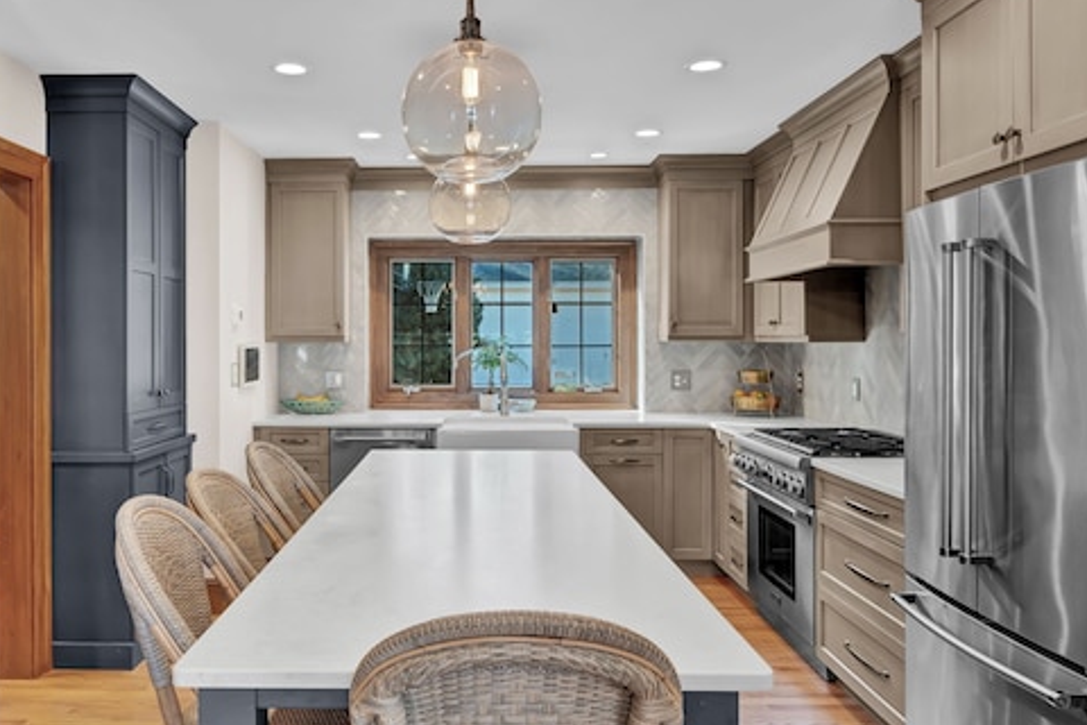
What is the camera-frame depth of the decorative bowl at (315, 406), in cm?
551.0
